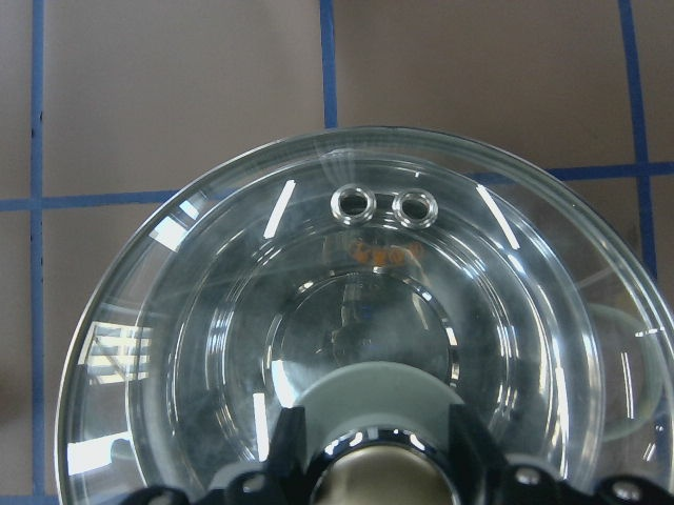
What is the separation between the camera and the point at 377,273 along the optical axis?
0.27 m

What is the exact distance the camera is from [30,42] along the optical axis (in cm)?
47.2

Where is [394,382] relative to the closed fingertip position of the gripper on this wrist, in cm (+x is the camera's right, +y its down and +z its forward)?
(0.7, -1.4, 0.9)

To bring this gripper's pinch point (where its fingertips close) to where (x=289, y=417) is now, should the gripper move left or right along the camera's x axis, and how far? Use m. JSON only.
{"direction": "left", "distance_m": 0.027}

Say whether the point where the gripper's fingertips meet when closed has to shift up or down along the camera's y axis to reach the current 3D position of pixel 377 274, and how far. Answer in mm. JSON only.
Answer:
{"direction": "up", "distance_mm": 46}

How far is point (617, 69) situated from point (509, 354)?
0.34 m

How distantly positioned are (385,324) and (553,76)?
0.32 meters

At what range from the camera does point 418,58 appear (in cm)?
45.6

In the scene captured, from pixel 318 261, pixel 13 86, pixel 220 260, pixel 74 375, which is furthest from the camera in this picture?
pixel 13 86

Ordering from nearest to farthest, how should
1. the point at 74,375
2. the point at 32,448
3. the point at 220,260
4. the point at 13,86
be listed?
1. the point at 74,375
2. the point at 220,260
3. the point at 32,448
4. the point at 13,86

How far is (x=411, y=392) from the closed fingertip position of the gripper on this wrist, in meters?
0.02

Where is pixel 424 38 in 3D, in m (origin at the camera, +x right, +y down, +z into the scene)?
(0.077, -0.199, 0.457)

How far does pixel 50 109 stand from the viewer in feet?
1.53

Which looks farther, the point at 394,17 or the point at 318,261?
the point at 394,17

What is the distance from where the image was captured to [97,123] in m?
0.46

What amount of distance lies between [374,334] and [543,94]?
0.31 m

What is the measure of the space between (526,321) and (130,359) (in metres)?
0.19

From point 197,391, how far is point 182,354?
21mm

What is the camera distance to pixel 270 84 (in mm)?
460

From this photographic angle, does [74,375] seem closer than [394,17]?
Yes

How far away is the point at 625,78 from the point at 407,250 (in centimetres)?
33.2

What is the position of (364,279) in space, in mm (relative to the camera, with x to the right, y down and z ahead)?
(12, 17, 271)

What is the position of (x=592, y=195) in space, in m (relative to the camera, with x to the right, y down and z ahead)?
(0.225, -0.049, 0.440)

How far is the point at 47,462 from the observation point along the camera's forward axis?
439 millimetres

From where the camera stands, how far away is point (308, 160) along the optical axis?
226 mm

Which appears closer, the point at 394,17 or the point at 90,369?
the point at 90,369

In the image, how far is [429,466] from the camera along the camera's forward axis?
134 mm
